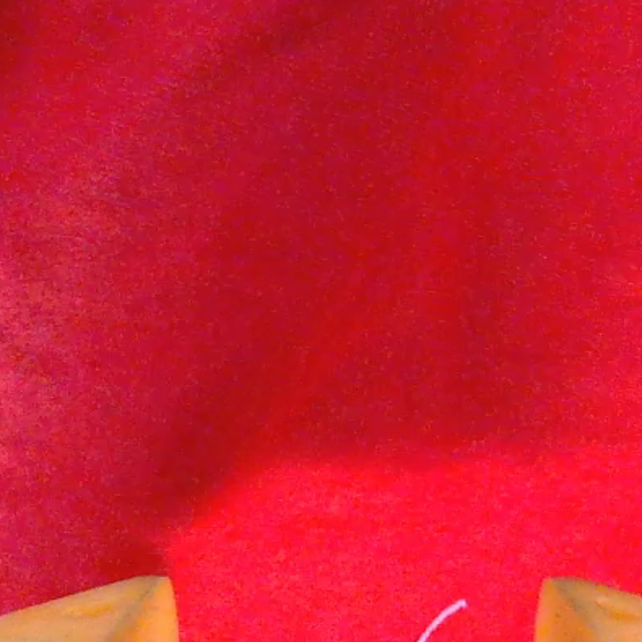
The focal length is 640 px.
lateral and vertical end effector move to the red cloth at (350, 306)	left: 0.1 cm; up: 3.5 cm
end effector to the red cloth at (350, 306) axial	1.6 cm
